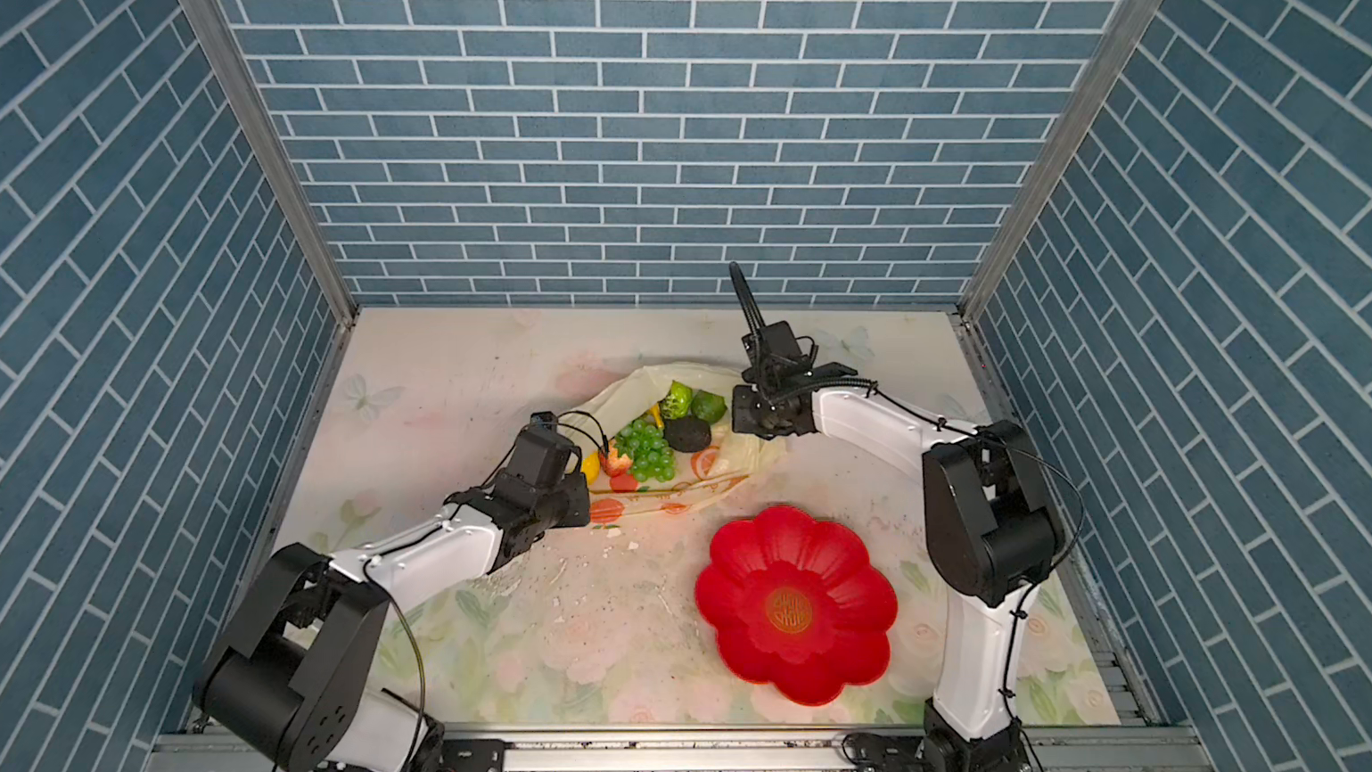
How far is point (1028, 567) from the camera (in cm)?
55.4
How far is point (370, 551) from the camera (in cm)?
51.9
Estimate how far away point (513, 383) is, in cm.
112.3
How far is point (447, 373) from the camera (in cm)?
113.9
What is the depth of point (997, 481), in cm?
58.8
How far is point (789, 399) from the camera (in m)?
0.740
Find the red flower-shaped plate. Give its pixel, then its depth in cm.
(793, 602), 88.0 cm
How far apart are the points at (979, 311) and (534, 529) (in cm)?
98.9
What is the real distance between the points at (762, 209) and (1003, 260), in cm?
45.7
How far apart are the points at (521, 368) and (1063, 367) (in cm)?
87.0
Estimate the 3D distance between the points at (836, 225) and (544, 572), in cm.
74.0
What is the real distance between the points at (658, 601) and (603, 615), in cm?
7.5
